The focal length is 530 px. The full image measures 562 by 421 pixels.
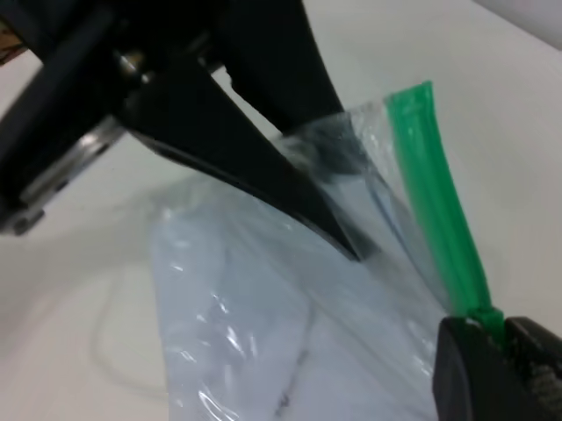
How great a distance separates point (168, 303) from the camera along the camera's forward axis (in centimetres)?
31.6

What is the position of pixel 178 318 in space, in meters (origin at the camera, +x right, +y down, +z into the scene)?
(-0.056, 0.060, 0.309)

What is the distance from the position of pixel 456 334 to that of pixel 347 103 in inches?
10.28

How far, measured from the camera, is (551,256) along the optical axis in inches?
10.44

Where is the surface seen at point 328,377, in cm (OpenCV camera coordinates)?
(2.6, 8.0, 26.3)

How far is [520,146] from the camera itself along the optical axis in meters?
0.303

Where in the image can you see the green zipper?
(439, 210)

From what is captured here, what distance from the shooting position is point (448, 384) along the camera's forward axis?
0.370ft

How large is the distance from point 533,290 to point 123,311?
0.226 meters

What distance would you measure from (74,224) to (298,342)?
0.620ft

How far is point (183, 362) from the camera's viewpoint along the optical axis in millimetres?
293

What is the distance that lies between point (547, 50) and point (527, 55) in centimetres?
1.2

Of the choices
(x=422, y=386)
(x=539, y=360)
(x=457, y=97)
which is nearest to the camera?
(x=539, y=360)

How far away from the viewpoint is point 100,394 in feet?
0.981

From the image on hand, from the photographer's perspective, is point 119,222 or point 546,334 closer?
point 546,334

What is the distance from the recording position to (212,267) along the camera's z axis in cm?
31.7

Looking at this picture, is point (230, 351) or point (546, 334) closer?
point (546, 334)

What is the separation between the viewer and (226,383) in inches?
10.98
